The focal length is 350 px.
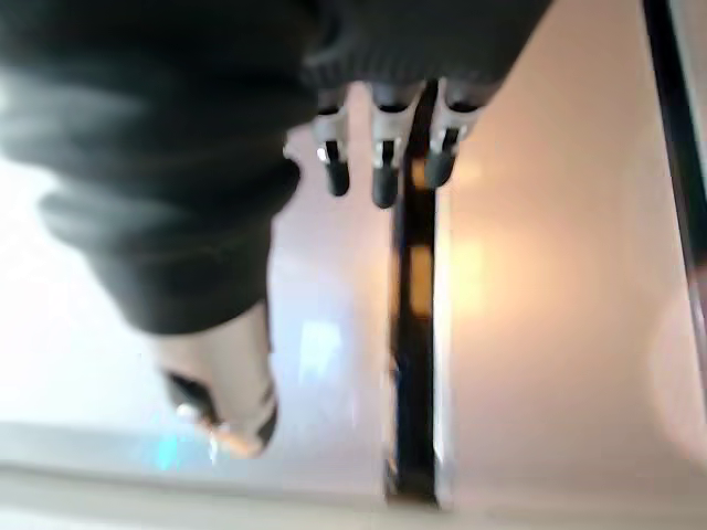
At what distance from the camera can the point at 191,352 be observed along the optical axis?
75mm

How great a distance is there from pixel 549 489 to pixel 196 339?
316 mm

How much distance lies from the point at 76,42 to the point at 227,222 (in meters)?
0.03

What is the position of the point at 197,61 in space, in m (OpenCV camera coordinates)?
(-0.018, -0.029, 0.045)

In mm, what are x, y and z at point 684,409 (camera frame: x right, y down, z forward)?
(271, 100, 271)

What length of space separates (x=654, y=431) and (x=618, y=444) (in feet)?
0.10

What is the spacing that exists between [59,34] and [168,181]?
0.02 m

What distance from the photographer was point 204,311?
0.230 ft

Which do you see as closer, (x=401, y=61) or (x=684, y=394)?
(x=401, y=61)

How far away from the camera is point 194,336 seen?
7.2 cm

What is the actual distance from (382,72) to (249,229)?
0.122 feet

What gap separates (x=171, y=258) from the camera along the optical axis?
0.06 metres

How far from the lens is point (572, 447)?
276 millimetres

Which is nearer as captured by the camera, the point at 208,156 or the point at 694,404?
the point at 208,156

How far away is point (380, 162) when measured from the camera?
0.16m

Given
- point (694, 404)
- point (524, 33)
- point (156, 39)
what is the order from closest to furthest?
point (156, 39) < point (524, 33) < point (694, 404)

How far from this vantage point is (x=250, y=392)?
0.09 metres

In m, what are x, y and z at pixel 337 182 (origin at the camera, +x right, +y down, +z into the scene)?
(0.000, -0.048, 0.167)

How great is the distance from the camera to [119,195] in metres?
0.05

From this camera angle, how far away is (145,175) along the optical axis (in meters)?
0.05

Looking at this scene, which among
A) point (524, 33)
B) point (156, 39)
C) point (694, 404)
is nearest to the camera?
point (156, 39)

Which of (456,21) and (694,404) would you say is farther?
(694,404)

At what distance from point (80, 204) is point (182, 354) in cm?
3.5
